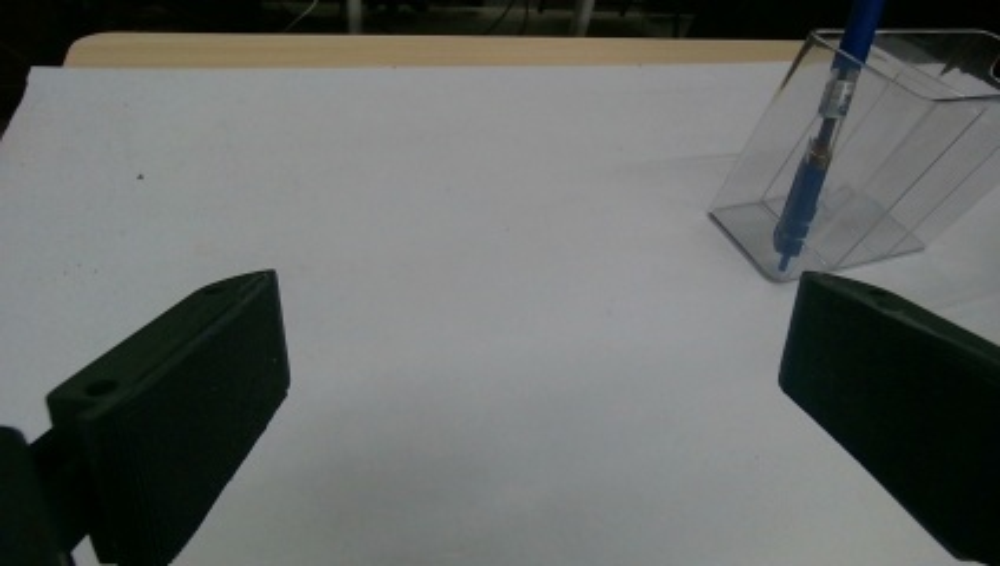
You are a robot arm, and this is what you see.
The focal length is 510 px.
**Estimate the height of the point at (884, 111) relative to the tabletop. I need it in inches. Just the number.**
4

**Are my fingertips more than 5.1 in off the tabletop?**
no

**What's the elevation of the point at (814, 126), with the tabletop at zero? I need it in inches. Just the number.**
3

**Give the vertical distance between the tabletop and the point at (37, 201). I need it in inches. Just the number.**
0

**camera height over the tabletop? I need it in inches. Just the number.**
7

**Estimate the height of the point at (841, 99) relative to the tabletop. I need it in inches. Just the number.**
4

